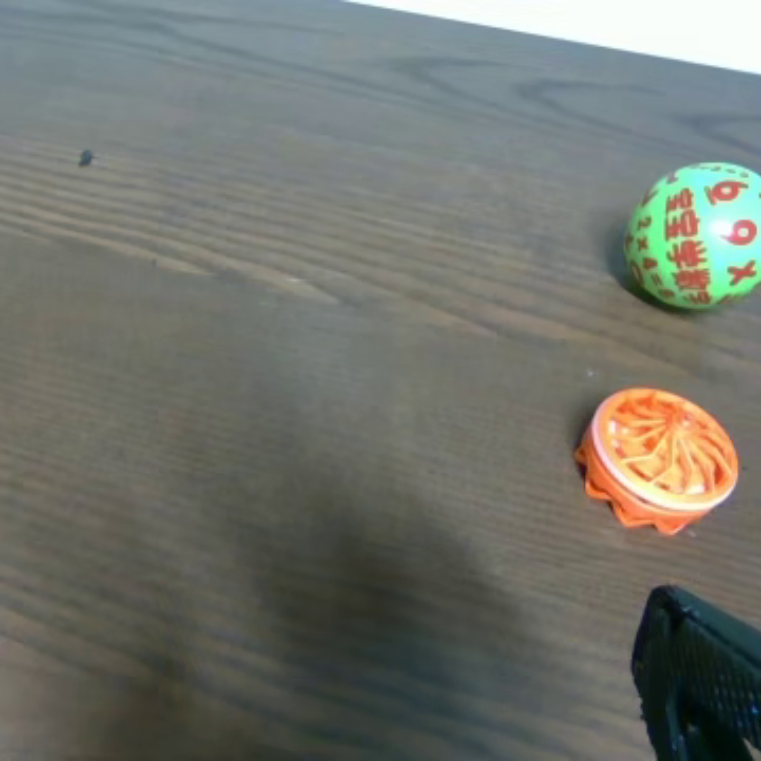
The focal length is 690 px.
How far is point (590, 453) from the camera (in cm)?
25.3
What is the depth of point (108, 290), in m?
0.307
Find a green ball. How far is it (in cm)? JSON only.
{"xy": [704, 242], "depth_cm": 29.1}
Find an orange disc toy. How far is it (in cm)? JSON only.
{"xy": [658, 457], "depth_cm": 24.2}
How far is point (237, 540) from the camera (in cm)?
23.4
